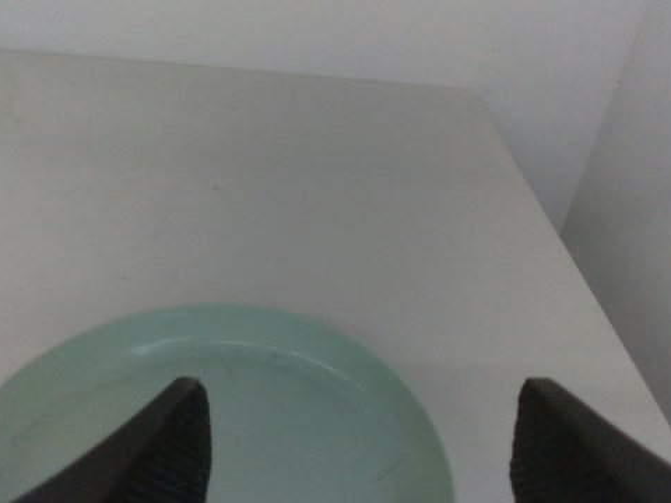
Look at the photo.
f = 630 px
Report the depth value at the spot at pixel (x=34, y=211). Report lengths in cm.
38.3 centimetres

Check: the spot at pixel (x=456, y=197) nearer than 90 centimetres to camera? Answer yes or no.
yes

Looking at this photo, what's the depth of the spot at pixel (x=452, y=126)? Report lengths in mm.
555 millimetres

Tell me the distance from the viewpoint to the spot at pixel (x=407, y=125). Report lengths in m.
0.547 metres

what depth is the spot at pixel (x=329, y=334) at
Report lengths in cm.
30.0 centimetres

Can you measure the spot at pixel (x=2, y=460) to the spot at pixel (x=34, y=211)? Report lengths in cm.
18.4 centimetres

